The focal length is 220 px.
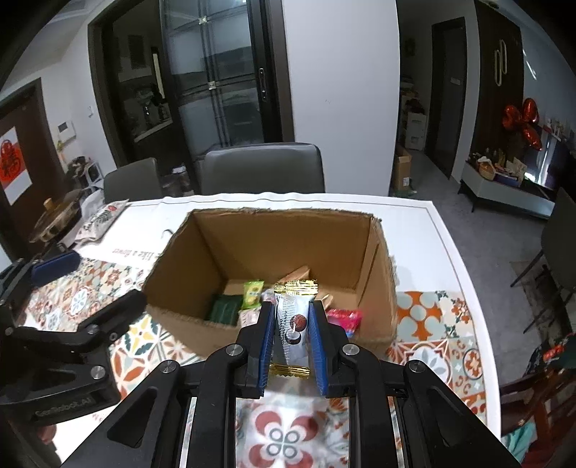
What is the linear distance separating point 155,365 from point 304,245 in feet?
0.959

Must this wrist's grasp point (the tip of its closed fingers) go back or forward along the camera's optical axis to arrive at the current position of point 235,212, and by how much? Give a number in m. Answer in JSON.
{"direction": "forward", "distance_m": 0.130}

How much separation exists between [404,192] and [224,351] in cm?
152.5

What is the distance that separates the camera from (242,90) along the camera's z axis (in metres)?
1.072

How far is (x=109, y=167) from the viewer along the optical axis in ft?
4.588

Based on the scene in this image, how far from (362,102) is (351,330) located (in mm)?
1160

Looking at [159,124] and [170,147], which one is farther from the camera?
[159,124]

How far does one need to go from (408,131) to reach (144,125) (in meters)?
3.619

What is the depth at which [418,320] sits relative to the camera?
285mm

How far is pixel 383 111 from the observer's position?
963 millimetres

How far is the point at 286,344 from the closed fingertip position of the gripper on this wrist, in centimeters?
2.2

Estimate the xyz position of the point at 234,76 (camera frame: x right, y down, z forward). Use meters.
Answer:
(-0.340, -1.027, 1.004)

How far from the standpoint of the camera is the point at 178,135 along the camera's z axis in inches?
50.94

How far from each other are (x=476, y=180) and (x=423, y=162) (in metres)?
1.101

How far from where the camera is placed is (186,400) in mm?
60

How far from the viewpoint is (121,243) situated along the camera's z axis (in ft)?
1.612

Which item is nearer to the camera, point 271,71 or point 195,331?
point 195,331

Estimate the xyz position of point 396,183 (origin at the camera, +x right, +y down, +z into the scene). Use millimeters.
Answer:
(678, -418, 1280)

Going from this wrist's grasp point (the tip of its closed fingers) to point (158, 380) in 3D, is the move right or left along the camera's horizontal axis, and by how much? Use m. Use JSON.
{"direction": "left", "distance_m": 0.046}

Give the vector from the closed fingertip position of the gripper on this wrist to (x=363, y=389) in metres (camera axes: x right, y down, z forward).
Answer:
(0.021, 0.007, -0.073)

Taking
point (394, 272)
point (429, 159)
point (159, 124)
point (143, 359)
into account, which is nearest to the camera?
point (143, 359)

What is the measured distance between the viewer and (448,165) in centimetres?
206.9

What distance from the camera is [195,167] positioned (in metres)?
1.500

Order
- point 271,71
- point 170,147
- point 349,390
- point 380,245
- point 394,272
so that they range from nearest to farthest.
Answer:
point 349,390 < point 380,245 < point 394,272 < point 271,71 < point 170,147

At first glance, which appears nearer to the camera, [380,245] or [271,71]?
[380,245]

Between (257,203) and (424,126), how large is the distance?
3246 millimetres

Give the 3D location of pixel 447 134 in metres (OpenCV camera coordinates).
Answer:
(1.944, -1.412, 1.989)
